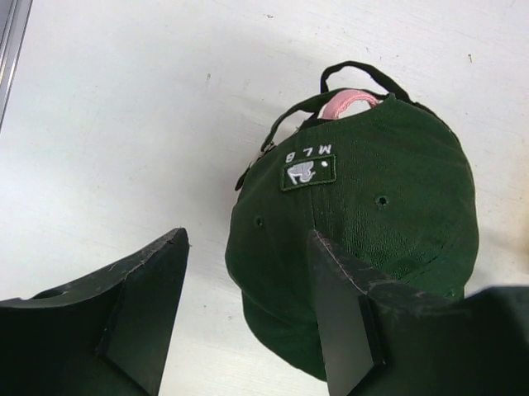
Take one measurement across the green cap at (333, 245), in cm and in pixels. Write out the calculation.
Physical size ~ 16.5 cm
Opposite edges: (251, 330), (448, 127)
Size in the image = sqrt((448 - 251)**2 + (330 - 127)**2) = 283 px
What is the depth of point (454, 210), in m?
0.169
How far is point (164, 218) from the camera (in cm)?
39.6
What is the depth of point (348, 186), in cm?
16.2
